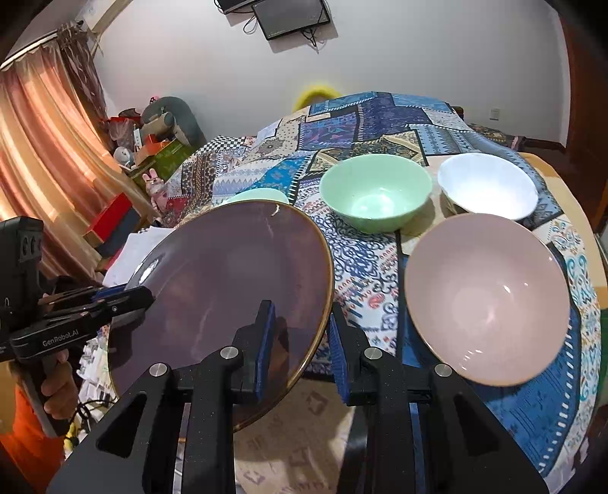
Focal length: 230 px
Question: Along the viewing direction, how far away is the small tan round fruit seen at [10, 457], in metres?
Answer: I can't see the small tan round fruit here.

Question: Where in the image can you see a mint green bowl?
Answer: [376, 192]

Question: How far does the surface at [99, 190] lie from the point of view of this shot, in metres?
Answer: Measured from the camera, the surface at [99, 190] is 1.223 meters away.

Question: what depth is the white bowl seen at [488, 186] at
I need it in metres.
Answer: The distance from the camera to the white bowl seen at [488, 186] is 0.246 meters.

